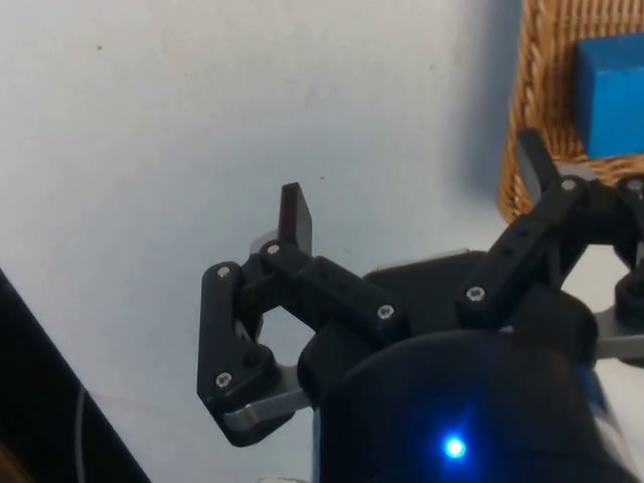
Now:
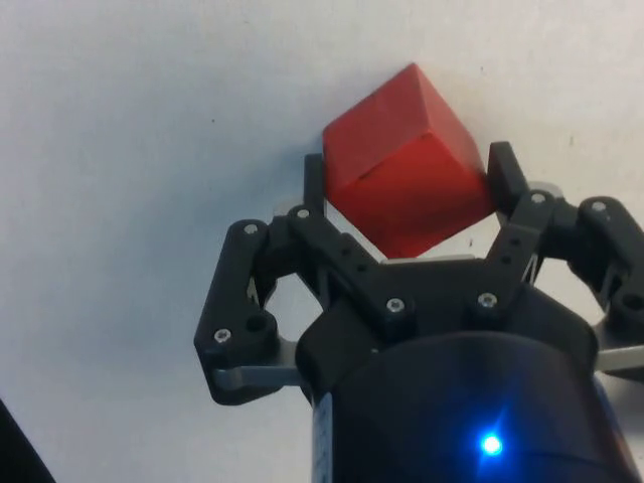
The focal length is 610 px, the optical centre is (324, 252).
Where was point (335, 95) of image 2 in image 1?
out of view
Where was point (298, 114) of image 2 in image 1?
out of view
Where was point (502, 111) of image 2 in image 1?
out of view
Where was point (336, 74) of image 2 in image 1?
out of view
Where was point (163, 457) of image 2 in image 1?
[107, 276]
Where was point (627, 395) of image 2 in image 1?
[491, 147]
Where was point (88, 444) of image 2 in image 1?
[43, 265]
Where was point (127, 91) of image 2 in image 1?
out of view
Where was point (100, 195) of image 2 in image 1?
out of view
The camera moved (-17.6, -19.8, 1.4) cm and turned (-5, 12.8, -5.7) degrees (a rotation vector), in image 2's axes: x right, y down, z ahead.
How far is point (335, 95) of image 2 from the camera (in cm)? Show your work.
Match in image 1: out of view, so can't triangulate
Depth by eye ≈ 25.8 cm
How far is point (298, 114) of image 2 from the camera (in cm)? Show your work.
Match in image 1: out of view, so can't triangulate
Depth by eye ≈ 26.4 cm
